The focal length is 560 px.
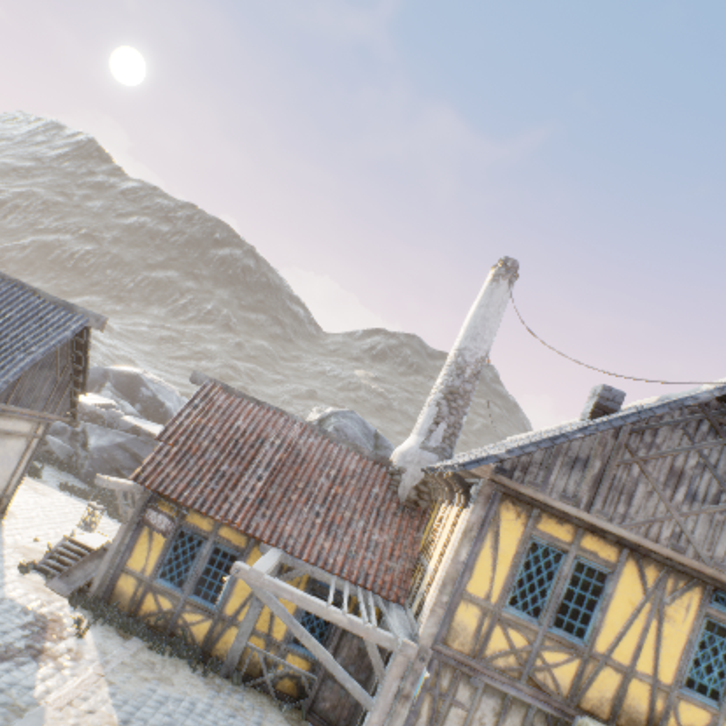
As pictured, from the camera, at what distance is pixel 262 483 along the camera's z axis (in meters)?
12.9

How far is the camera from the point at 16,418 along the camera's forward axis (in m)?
13.8

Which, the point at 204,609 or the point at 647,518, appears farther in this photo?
the point at 204,609

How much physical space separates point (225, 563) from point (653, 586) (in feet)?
27.6

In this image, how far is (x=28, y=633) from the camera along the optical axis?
31.6 feet

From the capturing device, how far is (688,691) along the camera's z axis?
9.01m

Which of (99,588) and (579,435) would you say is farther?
(99,588)

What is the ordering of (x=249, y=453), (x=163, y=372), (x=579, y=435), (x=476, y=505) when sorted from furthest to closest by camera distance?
(x=163, y=372)
(x=249, y=453)
(x=476, y=505)
(x=579, y=435)

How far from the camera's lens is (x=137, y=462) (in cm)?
2484

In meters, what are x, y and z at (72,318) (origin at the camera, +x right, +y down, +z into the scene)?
(-7.61, -1.10, 14.38)

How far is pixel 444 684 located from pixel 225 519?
5.60 meters

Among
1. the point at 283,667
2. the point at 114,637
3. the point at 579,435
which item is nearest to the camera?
the point at 579,435

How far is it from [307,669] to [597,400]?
27.4ft

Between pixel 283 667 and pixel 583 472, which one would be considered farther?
pixel 283 667

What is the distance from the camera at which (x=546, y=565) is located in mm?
9379

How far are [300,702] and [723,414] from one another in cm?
982

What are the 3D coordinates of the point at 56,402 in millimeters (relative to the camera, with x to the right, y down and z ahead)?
(-8660, 1181, 15356)

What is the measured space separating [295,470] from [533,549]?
628 cm

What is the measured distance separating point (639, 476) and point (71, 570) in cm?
1213

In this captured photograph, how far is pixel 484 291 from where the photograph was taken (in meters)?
15.6

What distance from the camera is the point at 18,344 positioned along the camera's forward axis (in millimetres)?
13271

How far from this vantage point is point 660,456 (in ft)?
31.1

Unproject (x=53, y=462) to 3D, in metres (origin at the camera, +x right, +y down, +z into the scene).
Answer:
(-13.84, 4.52, 24.09)
